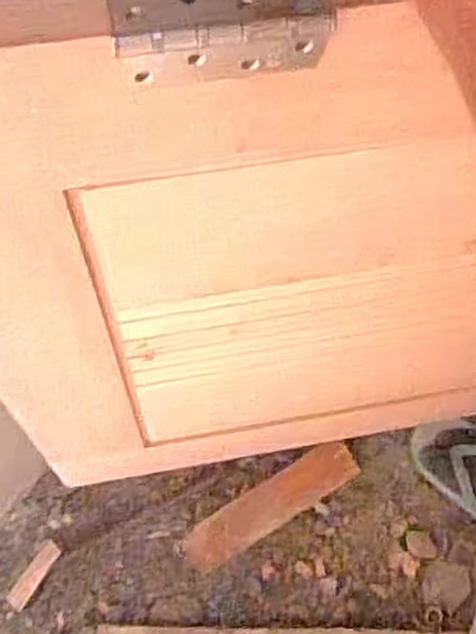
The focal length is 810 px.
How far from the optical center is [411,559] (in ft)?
3.721

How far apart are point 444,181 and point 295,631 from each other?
0.701 metres

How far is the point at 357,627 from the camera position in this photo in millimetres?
1086

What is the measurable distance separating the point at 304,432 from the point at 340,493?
0.593ft

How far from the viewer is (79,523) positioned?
1.152 metres

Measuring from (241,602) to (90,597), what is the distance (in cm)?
20.7

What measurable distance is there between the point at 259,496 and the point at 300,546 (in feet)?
0.296

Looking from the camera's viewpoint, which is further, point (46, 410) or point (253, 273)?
point (46, 410)

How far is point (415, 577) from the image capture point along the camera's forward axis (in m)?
1.121

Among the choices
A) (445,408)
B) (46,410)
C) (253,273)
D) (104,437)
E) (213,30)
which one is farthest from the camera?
(445,408)

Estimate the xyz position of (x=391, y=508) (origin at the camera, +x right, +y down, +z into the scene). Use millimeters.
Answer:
(222, 278, 1165)

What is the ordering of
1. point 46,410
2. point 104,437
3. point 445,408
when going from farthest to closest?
point 445,408
point 104,437
point 46,410

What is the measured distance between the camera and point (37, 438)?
875 mm

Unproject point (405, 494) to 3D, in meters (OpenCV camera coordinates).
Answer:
(0.244, 0.260, 1.170)

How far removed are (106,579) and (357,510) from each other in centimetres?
36.8

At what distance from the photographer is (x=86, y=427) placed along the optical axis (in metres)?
0.886

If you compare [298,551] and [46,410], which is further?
[298,551]

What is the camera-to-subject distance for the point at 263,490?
1163 mm

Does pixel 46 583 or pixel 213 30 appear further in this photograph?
pixel 46 583

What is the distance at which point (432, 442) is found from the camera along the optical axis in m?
1.178

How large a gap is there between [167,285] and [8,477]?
1.606ft

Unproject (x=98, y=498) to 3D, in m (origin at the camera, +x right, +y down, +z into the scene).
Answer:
(-0.199, 0.262, 1.162)

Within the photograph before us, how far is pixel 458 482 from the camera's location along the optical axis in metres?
1.163
